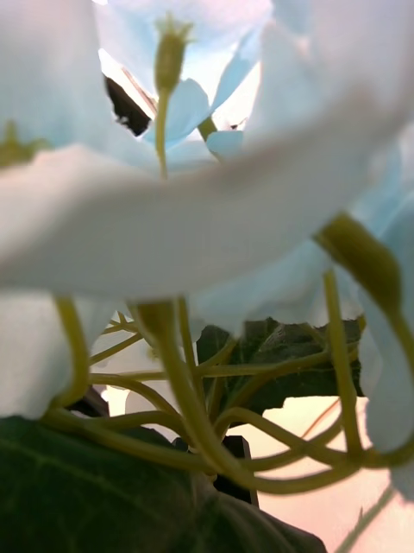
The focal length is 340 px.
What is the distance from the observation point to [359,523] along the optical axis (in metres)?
0.336

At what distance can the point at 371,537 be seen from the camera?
32.2 cm

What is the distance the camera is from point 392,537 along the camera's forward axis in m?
0.313

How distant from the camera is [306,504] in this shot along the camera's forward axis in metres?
0.381

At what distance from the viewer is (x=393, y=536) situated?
0.313 m

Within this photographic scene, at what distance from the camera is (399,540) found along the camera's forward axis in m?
0.308
